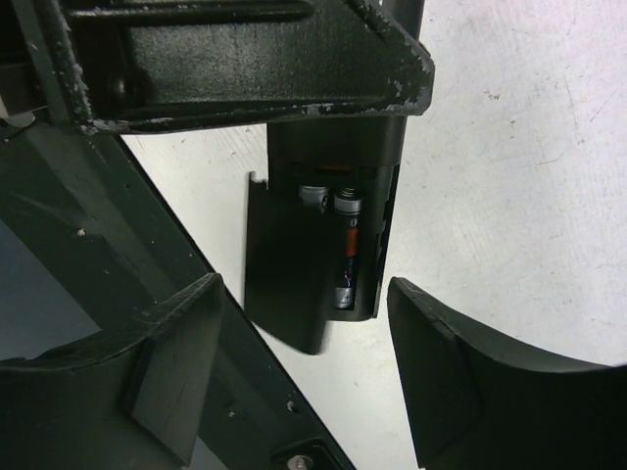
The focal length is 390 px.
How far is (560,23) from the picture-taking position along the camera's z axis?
10.19 inches

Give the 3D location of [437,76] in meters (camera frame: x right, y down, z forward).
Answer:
(0.090, -0.113, 0.275)

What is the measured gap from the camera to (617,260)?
333 mm

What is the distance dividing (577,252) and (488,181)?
0.109 meters

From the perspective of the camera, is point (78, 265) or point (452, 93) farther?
point (78, 265)

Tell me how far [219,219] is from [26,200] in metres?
0.164

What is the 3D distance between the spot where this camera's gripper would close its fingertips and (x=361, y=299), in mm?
23

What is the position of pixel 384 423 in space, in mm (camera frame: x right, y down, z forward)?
(81, 210, 424)

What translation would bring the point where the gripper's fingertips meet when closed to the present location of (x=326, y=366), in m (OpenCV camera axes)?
(0.018, 0.117, 0.243)

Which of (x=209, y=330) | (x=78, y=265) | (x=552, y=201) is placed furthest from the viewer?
(x=78, y=265)

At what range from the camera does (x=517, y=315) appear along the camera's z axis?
1.179 ft

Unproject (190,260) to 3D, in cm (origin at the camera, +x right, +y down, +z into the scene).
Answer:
(-10.8, 2.4, 34.4)

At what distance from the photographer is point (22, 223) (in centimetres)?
33.2

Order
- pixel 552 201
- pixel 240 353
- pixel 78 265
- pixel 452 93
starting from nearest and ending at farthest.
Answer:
1. pixel 452 93
2. pixel 552 201
3. pixel 78 265
4. pixel 240 353

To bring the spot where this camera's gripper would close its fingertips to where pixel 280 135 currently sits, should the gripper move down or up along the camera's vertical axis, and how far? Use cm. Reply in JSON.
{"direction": "up", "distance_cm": 5.0}

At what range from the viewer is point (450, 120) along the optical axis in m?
0.288

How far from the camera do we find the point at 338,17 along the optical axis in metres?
0.086

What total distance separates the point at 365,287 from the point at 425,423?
5.3 centimetres

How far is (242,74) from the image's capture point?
0.090 meters

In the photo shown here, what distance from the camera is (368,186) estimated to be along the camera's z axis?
0.411 feet

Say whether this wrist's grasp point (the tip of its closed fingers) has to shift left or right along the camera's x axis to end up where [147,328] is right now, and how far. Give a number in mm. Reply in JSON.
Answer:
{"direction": "left", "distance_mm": 35}

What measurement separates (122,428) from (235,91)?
7.5 cm

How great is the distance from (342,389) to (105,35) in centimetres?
39.2

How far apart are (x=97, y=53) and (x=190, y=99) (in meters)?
0.021

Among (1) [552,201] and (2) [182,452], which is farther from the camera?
(1) [552,201]

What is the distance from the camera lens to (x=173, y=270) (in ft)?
1.143

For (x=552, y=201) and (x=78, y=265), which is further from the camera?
(x=78, y=265)
